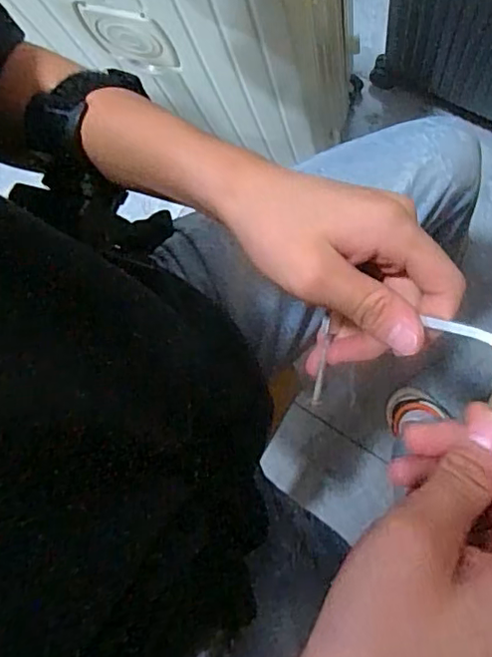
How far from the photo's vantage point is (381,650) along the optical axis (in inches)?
7.97

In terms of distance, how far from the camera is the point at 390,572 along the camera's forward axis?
0.205 meters

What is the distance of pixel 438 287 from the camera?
0.243 metres

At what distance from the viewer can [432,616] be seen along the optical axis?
0.644 ft

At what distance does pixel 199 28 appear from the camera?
551mm

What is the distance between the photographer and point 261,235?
0.259 meters

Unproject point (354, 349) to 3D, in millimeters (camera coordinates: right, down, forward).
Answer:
(56, 7, 281)

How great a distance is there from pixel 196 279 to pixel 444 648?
36.7 cm

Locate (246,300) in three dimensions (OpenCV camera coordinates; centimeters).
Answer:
(0.6, -3.3, 52.2)

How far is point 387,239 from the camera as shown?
0.236m

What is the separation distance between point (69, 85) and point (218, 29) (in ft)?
0.983

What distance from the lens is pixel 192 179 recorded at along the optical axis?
27.8 centimetres

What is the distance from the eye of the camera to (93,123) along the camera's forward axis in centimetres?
30.1

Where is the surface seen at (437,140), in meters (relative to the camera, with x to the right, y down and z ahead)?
(0.195, -0.193, 0.515)
